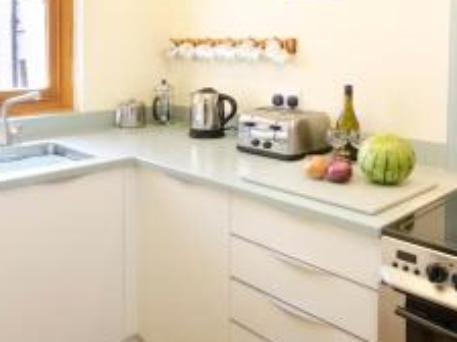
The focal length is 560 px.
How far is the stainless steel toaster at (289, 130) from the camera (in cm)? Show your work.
Endpoints: (237, 130), (329, 138)
Actual size ~ 35.8 cm
Size in the image = sqrt((329 - 237)**2 + (138 - 130)**2) = 92 px
Distance from the camera = focal length * actual size / size in the image = 560 * 35.8 / 92 = 217.9 cm
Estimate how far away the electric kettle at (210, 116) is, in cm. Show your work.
Endpoints: (212, 87), (212, 138)
Actual size ~ 23.4 cm
Size in the image = 138 - 87 = 51 px
Distance from the camera = focal length * actual size / size in the image = 560 * 23.4 / 51 = 256.9 cm
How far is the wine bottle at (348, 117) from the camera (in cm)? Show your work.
Endpoints: (347, 83), (351, 159)
Actual size ~ 28.2 cm
Size in the image = sqrt((351 - 347)**2 + (159 - 83)**2) = 76 px
Distance from the camera = focal length * actual size / size in the image = 560 * 28.2 / 76 = 207.8 cm
